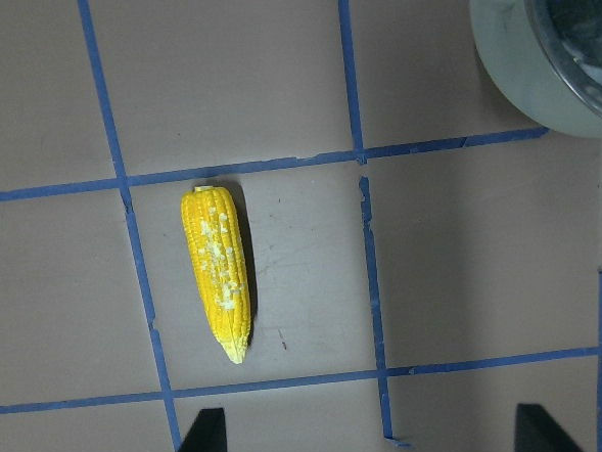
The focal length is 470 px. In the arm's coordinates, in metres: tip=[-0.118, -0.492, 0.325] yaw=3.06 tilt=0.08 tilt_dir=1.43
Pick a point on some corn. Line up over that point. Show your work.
Corn: pixel (210, 220)
Where the gripper would land: (345, 242)
Gap right in the image ≈ -0.124 m
Gap up in the image ≈ 0.032 m
Image right, in the arm's axes = (cos(yaw), sin(yaw)) = (cos(3.06), sin(3.06)) = (-0.997, 0.082)
Image up, in the arm's axes = (-sin(yaw), cos(yaw)) = (-0.082, -0.997)
Move = gap right × image right + gap up × image up = -0.124 × (-0.997, 0.082) + 0.032 × (-0.082, -0.997) = (0.121, -0.042) m
Goal = tip + move = (-0.118, -0.492) + (0.121, -0.042) = (0.003, -0.534) m
Length of the move = √(0.121² + (-0.042)²) = 0.128 m
Already lined up (within 0.02 m)? 0.128 ≥ 0.02, so no
